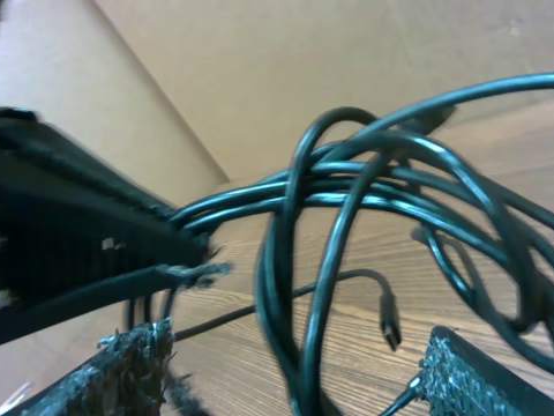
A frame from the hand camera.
range to the cardboard wall located at column 315, row 58 ... 681 millimetres
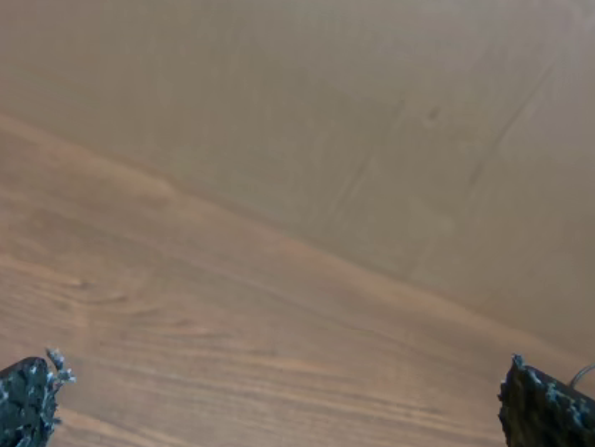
range to the plain wall located at column 324, row 79 ... 583 millimetres
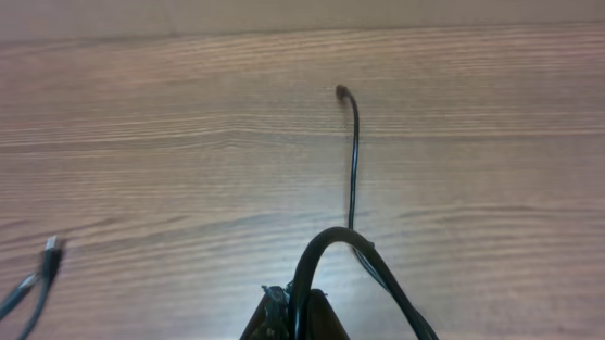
range to the spot at column 521, row 189 ... 366 millimetres
